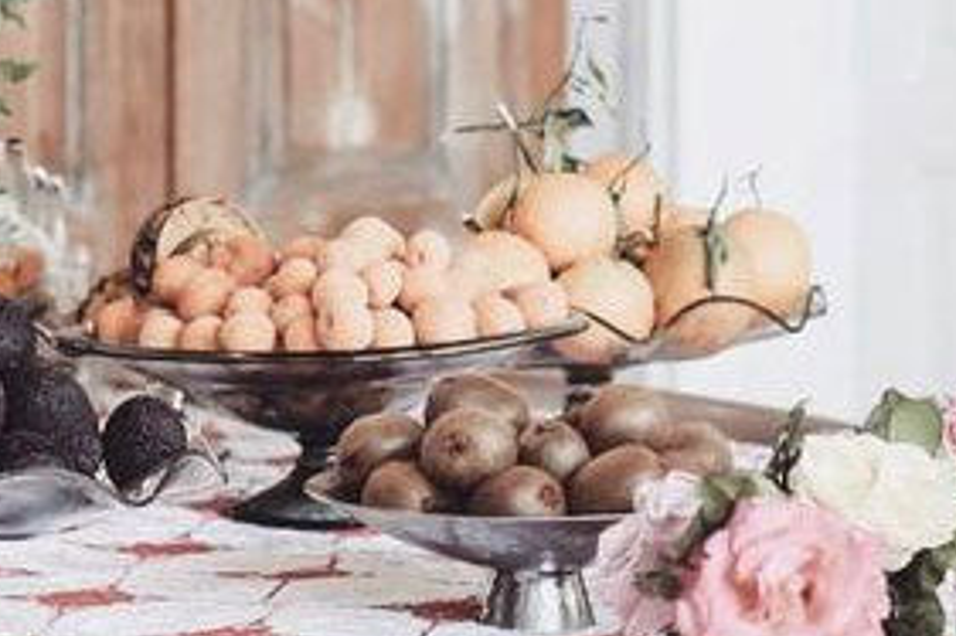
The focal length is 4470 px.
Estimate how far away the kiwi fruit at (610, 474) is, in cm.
262.5
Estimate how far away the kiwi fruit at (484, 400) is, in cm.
275.5
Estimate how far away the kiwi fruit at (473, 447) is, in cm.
264.6
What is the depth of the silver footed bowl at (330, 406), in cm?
294.3
